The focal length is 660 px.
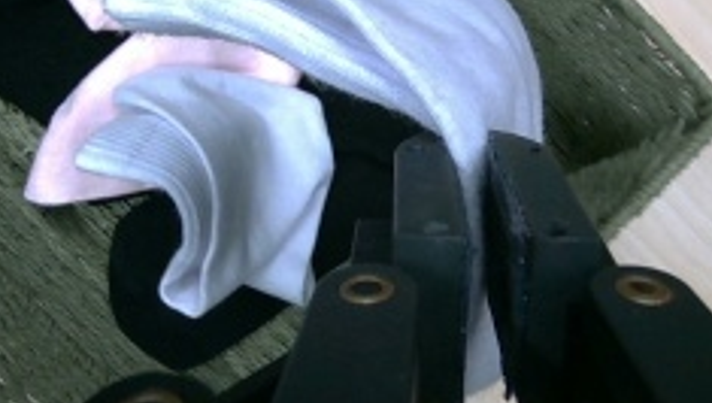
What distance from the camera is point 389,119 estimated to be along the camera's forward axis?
1.047 feet

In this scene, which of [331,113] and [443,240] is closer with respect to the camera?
[443,240]

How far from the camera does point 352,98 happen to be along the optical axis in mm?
318

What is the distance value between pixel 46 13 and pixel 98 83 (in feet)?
0.194

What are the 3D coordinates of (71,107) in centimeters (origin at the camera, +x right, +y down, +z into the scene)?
(-11.9, -4.0, 28.5)

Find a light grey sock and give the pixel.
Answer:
(377, 10)

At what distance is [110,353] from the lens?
0.327 m

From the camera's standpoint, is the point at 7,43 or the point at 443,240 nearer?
the point at 443,240

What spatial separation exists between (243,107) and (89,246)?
104 millimetres

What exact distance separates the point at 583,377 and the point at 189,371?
11.00 inches

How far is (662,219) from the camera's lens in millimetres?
338

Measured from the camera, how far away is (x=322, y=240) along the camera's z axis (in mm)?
321

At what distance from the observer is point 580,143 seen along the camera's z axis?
1.066 feet

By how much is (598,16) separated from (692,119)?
0.051 m

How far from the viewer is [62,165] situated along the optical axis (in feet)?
0.952

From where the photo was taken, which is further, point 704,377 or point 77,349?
point 77,349

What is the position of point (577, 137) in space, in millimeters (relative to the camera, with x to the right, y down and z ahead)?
(113, -32, 326)

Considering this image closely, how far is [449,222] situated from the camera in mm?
82
